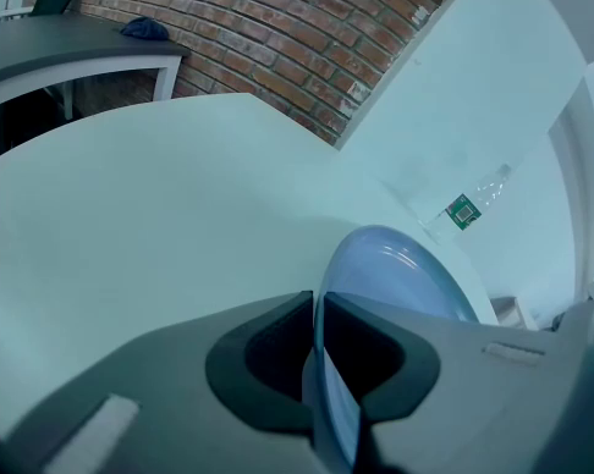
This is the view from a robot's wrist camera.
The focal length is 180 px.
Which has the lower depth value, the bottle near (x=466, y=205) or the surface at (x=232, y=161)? the surface at (x=232, y=161)
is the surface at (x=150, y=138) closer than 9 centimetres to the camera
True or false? false
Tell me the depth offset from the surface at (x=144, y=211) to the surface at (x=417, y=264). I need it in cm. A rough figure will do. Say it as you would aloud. ten centimetres
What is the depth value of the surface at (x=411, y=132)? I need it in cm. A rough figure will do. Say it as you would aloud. thirty-two centimetres
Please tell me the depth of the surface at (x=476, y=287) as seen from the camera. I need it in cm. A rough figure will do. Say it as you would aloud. thirty-five centimetres
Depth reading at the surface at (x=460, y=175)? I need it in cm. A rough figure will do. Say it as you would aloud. thirty-four centimetres
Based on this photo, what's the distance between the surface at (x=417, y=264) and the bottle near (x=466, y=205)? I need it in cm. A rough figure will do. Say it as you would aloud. twenty-two centimetres
